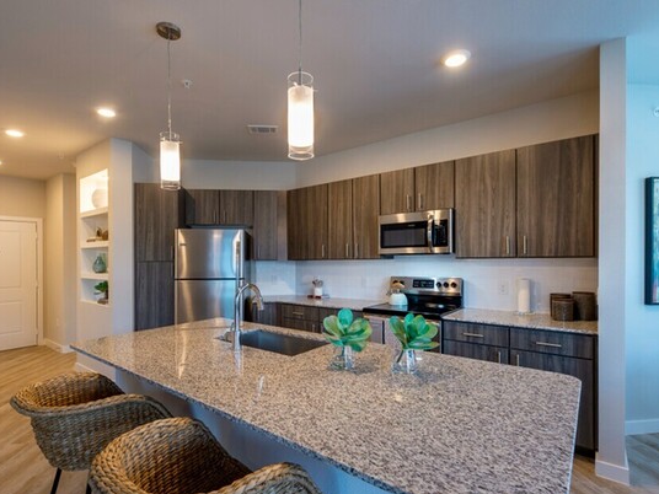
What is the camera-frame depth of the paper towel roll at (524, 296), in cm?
301.4
